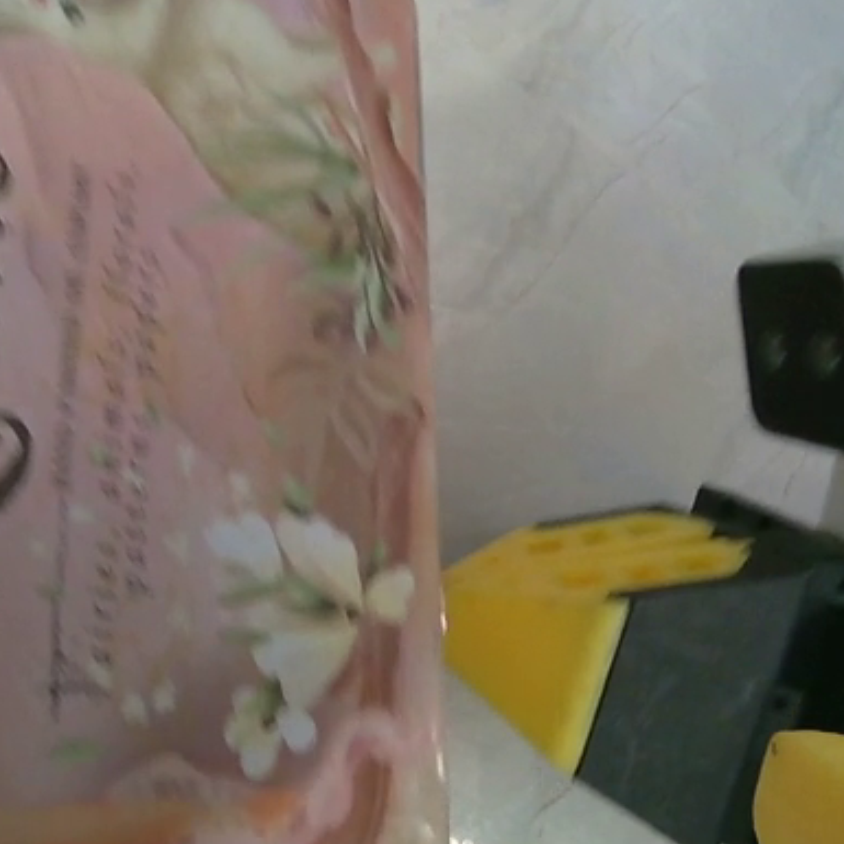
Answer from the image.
TCP lateral offset to the pink tin @ x=104, y=474	3.4 cm to the left
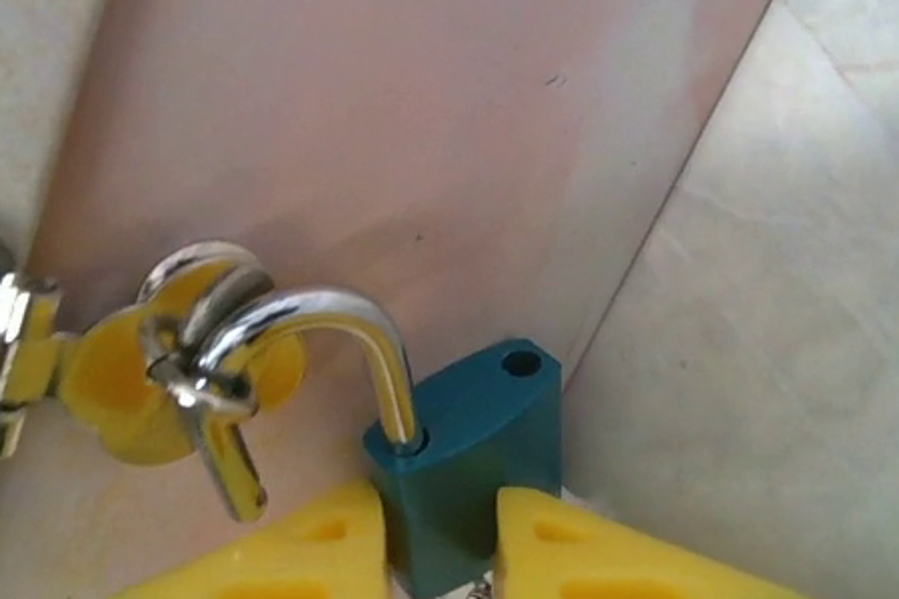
TCP lateral offset to the padlock @ x=474, y=444	0.3 cm to the right
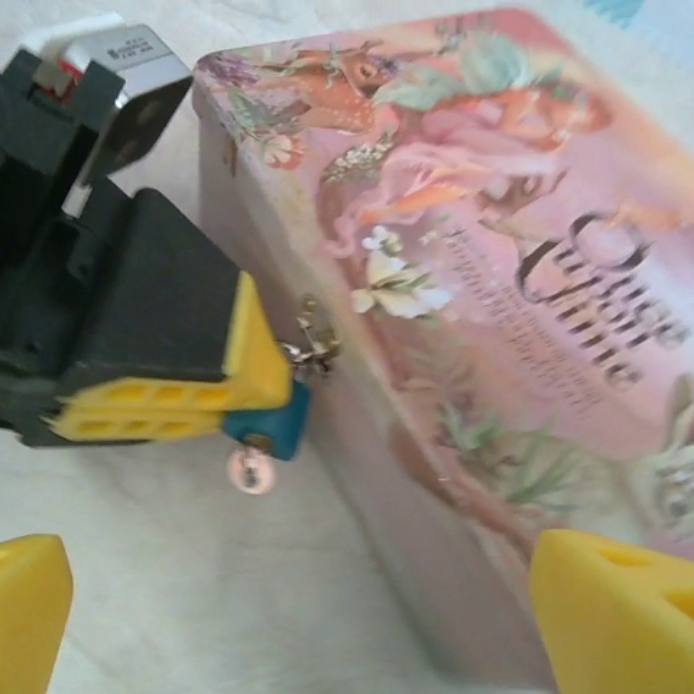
TCP lateral offset to the small blue padlock @ x=269, y=422	0.8 cm to the left
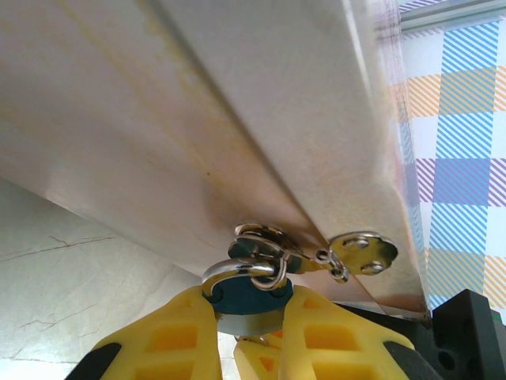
TCP lateral offset to the round metal latch plate @ x=364, y=252	2.5 cm to the right
